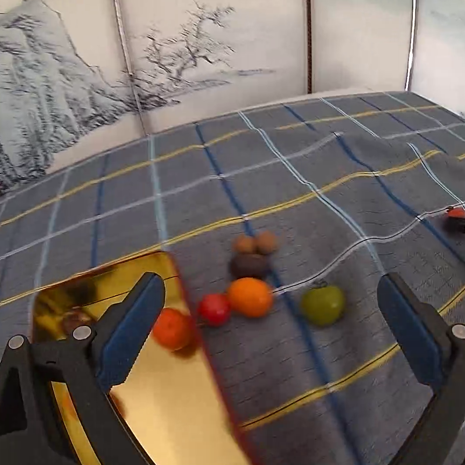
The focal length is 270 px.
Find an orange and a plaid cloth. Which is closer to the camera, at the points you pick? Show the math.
Orange: at (250, 297), depth ≈ 22.3 cm
Plaid cloth: at (316, 181), depth ≈ 38.7 cm
Depths: 22.3 < 38.7
Closer to the camera: orange
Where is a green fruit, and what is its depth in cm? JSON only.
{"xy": [323, 304], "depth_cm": 21.5}
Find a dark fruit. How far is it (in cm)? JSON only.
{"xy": [250, 266], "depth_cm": 25.2}
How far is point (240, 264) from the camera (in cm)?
25.4
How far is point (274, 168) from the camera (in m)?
0.42
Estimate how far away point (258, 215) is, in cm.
34.0
